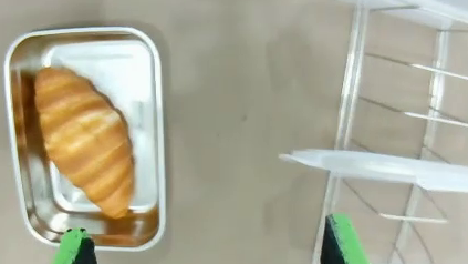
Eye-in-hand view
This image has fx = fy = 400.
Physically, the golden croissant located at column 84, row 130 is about 4.9 inches in length.
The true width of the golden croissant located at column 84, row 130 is 2.8 inches.
